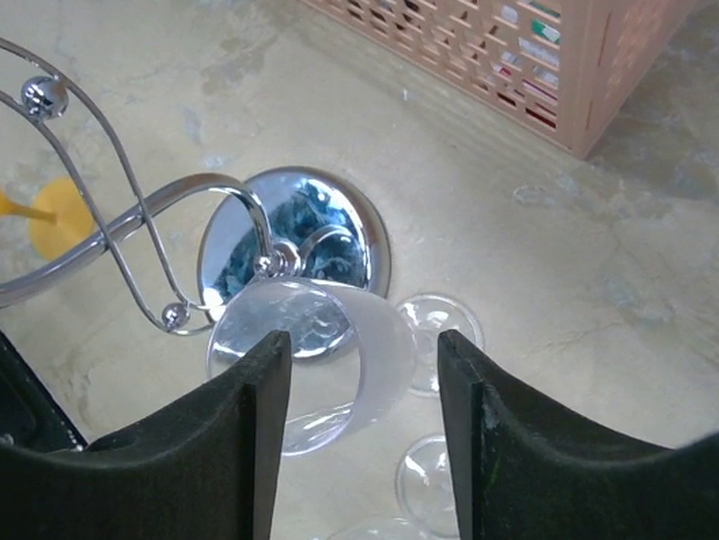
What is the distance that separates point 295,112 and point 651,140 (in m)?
0.245

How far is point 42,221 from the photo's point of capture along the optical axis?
0.471m

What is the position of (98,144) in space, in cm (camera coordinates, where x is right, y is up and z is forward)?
(-22.8, 10.9, 47.0)

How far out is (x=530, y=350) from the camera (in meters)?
0.332

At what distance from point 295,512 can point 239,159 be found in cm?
26.5

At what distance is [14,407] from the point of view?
45.8 cm

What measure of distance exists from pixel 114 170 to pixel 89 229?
5.5 centimetres

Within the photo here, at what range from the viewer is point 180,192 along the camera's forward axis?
25.2 cm

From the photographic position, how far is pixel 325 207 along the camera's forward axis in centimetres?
36.7

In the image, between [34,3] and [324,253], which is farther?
[34,3]

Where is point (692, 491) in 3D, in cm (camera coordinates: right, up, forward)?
(2.4, -1.6, 3.8)

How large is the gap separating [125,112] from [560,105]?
361mm

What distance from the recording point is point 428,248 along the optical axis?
0.361m

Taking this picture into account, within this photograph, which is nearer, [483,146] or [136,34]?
[483,146]

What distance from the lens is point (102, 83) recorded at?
0.475 meters

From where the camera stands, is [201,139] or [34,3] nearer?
[201,139]

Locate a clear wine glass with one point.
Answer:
(318, 357)

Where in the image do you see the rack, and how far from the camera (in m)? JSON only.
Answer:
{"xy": [128, 214], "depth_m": 0.233}

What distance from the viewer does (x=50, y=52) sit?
0.501m
